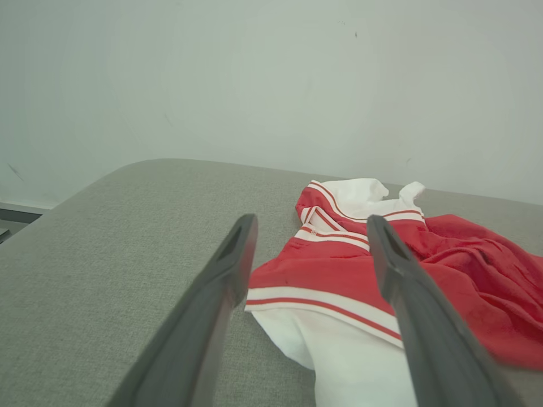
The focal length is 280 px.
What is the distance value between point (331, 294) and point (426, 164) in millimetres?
575

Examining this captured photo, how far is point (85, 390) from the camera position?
18.2cm

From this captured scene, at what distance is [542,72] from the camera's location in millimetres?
511

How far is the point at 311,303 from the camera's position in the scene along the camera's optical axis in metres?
0.20

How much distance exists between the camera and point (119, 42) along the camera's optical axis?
24.11 inches

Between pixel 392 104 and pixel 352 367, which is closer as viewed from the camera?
pixel 352 367

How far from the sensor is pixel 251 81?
60.9 cm

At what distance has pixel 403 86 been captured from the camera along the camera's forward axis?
1.863ft

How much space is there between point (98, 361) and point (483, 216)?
493 millimetres

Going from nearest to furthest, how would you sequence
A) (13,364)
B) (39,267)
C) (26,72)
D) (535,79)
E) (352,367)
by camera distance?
(352,367) → (13,364) → (39,267) → (535,79) → (26,72)

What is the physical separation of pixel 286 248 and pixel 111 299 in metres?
0.15

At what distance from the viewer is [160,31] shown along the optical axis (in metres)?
0.59

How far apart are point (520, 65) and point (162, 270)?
2.523 ft

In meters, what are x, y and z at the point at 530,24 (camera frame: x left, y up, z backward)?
(-0.522, 0.368, -0.481)

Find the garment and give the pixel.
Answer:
[335, 288]

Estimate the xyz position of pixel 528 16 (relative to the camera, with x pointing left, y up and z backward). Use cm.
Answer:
(-51.3, 38.0, -47.6)

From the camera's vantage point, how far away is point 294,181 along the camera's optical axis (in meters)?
0.45

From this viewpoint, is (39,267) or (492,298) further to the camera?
(39,267)
